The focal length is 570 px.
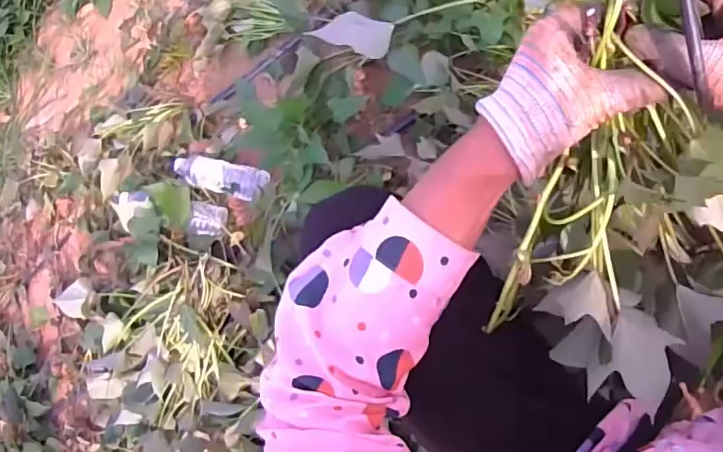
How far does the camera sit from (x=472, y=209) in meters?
0.345

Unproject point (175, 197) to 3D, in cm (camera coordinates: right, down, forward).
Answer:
(-35.1, -5.0, 101.4)

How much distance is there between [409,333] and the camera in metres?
0.363

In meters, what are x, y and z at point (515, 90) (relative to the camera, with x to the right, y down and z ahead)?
(0.089, -0.081, 0.319)

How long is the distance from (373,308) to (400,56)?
586 mm

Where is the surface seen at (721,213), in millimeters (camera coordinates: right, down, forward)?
(230, -8, 312)

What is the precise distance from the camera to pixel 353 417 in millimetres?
344

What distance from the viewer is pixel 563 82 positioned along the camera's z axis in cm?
30.3

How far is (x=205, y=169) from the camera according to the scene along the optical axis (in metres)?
1.126

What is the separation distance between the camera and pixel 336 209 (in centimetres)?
44.1

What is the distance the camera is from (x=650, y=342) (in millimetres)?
345

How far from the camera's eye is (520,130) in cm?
31.4

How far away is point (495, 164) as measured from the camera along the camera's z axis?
0.330 m
